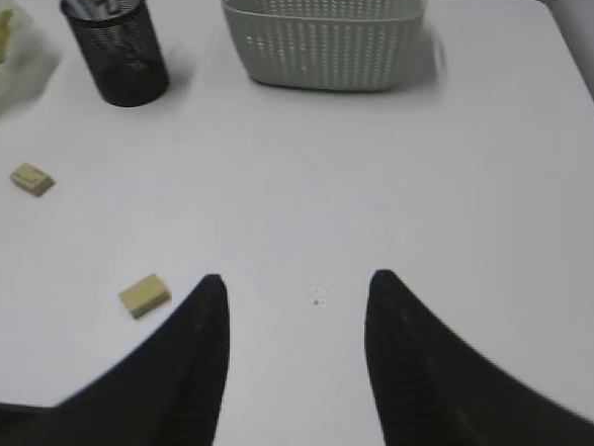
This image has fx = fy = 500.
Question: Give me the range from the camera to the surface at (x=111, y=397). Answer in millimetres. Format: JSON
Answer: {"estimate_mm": 71}

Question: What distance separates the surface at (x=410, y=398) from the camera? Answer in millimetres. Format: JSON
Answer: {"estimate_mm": 86}

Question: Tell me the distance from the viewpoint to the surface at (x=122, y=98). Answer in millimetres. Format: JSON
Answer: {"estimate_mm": 492}

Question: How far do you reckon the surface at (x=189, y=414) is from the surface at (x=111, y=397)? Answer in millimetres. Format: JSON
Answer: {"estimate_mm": 17}

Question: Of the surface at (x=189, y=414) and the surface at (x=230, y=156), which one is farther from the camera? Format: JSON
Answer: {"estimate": "surface at (x=230, y=156)"}

